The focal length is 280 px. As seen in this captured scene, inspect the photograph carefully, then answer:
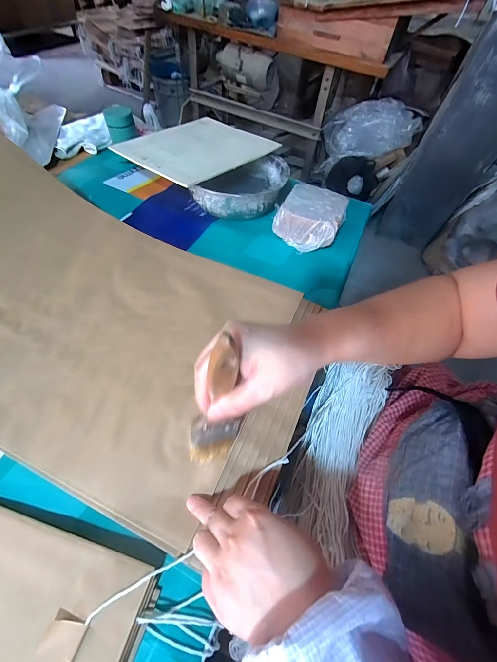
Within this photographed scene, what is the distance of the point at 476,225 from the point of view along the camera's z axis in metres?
1.297

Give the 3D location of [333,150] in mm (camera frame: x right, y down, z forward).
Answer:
(538, -1145, 1785)

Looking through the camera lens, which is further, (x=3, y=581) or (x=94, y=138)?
(x=94, y=138)

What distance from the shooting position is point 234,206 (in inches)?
21.22

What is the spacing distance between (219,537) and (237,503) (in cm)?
2.8

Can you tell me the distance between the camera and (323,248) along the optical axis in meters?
0.552

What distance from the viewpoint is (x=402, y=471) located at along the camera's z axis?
304 mm

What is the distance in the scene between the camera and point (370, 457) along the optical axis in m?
0.367

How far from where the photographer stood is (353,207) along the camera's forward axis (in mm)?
645

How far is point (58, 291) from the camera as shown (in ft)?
1.337

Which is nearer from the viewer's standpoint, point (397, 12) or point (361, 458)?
point (361, 458)

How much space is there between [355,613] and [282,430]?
17.5 centimetres

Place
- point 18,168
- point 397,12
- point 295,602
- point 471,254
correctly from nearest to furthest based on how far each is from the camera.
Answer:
point 295,602, point 18,168, point 397,12, point 471,254

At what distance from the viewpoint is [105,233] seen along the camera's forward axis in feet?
1.582

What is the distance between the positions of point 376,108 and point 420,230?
0.769m

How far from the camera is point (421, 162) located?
1.284 meters

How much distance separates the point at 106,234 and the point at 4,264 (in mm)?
148

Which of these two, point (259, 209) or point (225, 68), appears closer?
point (259, 209)

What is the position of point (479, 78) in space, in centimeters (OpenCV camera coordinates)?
(81.2, -89.1, 99.3)

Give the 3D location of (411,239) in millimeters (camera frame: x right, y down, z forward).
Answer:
(908, -510, 1568)

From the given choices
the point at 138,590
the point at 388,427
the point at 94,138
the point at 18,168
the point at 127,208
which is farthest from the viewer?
the point at 94,138

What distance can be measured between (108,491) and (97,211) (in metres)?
0.454

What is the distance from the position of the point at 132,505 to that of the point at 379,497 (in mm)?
266
